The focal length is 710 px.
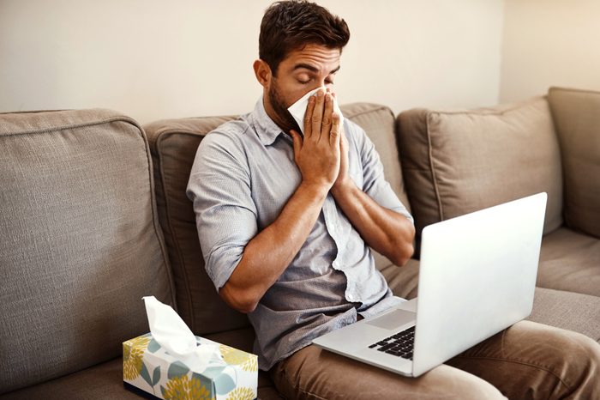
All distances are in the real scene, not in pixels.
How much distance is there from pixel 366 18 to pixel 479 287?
1384 millimetres

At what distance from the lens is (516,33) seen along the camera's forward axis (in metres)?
2.99

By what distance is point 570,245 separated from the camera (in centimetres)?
234

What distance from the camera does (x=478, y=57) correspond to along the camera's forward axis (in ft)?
9.70

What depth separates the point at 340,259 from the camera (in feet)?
5.19

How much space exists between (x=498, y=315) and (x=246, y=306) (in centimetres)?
50

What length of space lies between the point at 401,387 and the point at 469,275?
23cm

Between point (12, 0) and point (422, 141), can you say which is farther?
point (422, 141)

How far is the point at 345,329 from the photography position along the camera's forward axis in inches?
57.2

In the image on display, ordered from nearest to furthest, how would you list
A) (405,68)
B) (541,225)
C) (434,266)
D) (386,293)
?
(434,266) → (541,225) → (386,293) → (405,68)

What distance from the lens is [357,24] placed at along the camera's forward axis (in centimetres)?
239

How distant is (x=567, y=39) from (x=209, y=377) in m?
2.27

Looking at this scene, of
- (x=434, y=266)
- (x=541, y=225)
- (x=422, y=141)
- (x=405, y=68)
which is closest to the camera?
(x=434, y=266)

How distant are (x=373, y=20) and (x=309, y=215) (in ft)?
3.81

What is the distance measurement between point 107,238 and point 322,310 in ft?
1.56

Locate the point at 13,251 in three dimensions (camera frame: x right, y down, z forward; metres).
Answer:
(-0.52, 0.09, 1.30)

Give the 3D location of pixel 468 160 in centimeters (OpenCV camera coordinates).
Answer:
(52, -12, 221)

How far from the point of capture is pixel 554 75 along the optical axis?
2893mm

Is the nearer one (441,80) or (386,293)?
(386,293)

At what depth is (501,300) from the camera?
137cm

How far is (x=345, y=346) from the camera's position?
137 centimetres

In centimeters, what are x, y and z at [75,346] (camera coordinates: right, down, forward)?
(-44, 28, 139)

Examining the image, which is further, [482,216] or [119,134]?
[119,134]
